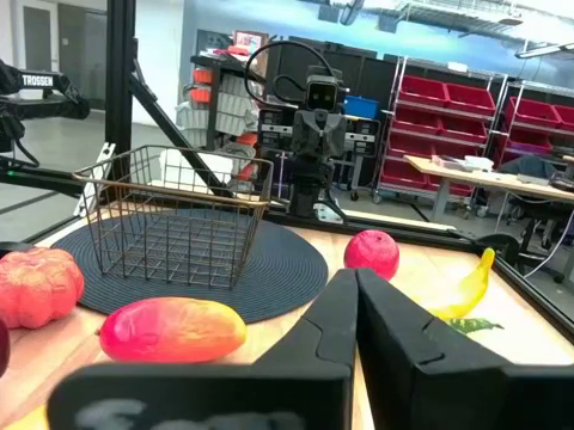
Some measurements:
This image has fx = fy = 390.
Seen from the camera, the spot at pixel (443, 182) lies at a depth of 264.3 cm.
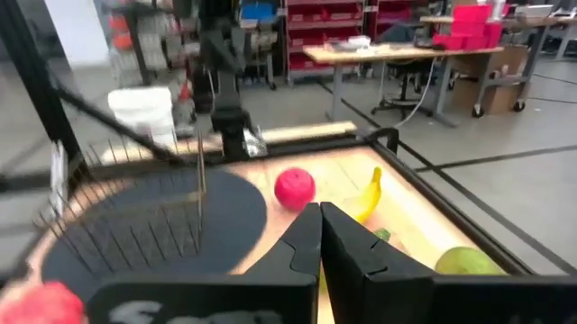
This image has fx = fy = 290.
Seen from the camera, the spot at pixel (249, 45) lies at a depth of 43.4 cm.
